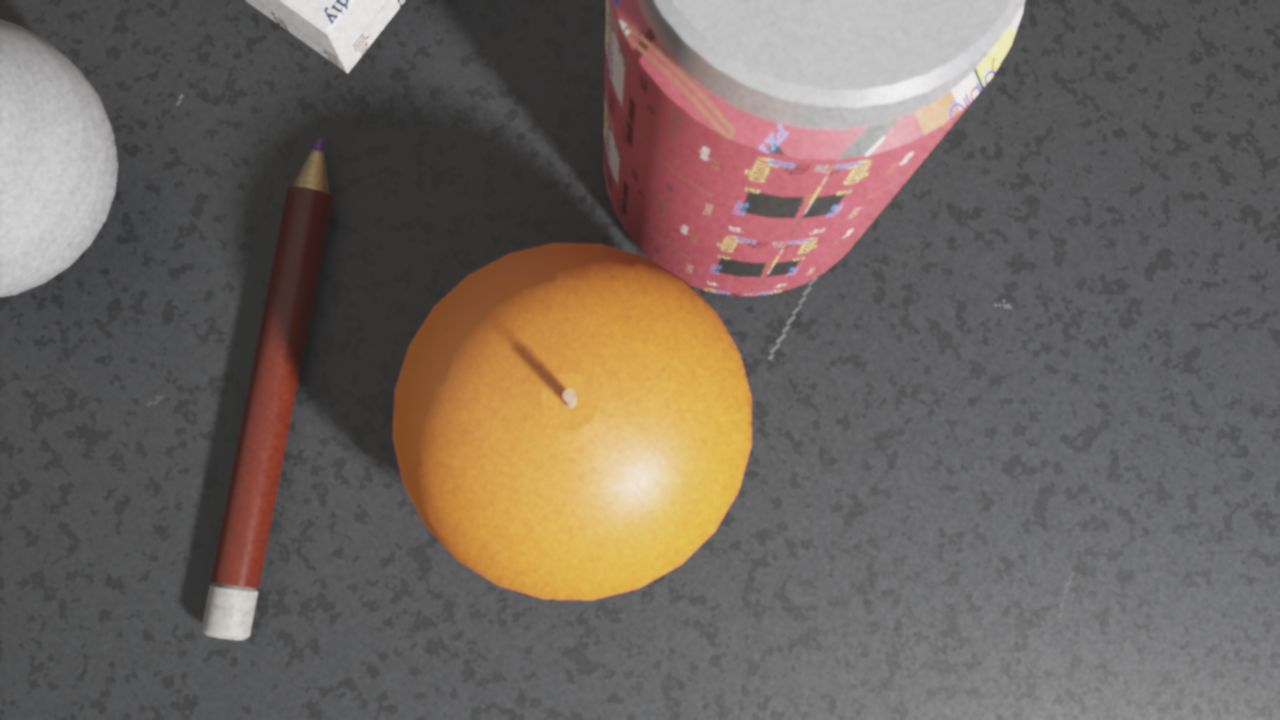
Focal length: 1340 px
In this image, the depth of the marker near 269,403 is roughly 32.8 centimeters.
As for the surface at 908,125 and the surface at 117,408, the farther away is the surface at 117,408.
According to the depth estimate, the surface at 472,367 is 27.2 centimeters from the camera.
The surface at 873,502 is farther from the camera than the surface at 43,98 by 4.6 centimeters.
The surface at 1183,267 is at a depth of 35.2 centimeters.
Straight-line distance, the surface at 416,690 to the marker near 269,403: 7.9 centimeters.
